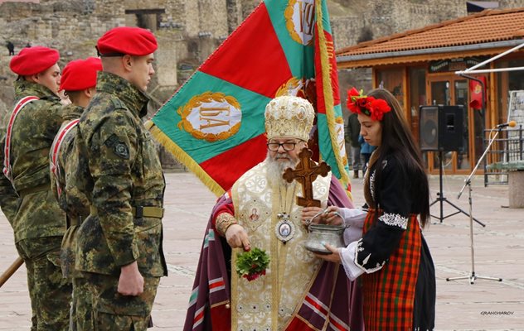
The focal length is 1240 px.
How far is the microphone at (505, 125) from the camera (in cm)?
1881.2
